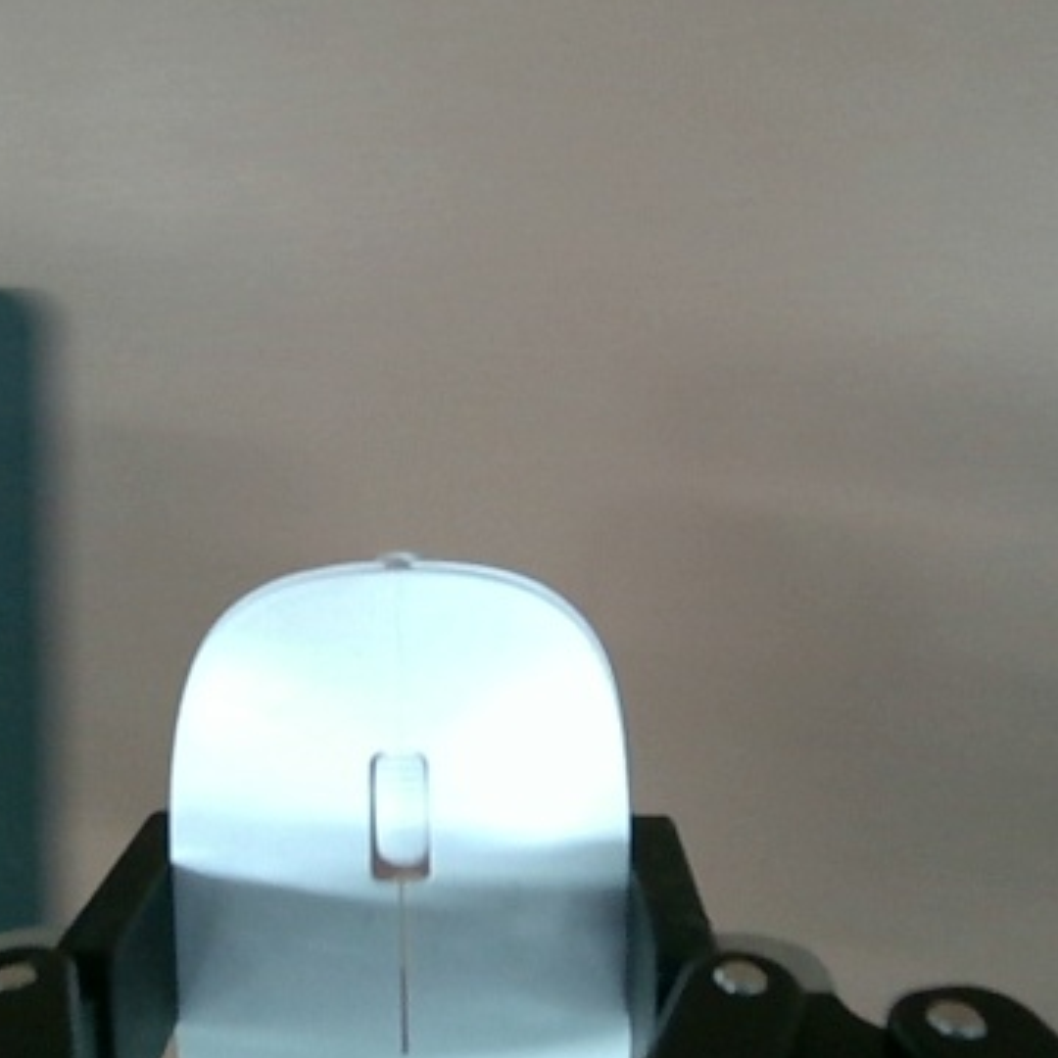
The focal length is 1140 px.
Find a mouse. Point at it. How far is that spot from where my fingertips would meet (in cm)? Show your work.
Where the fingertips would meet: pixel (407, 907), depth ≈ 16.4 cm
Mouse: pixel (401, 818), depth ≈ 14.1 cm
Ahead = object depth − fingertip depth = 14.1 − 16.4 = -2.3 cm
Right of the fingertips ≈ 0.1 cm
Down from the fingertips ≈ -2.0 cm
Distance = √(ahead² + right² + down²) = √((-2.3)² + 0.1² + (-2.0)²) = 3.0 cm
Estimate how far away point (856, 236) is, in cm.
27.2
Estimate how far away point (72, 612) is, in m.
0.31
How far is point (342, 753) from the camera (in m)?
0.14
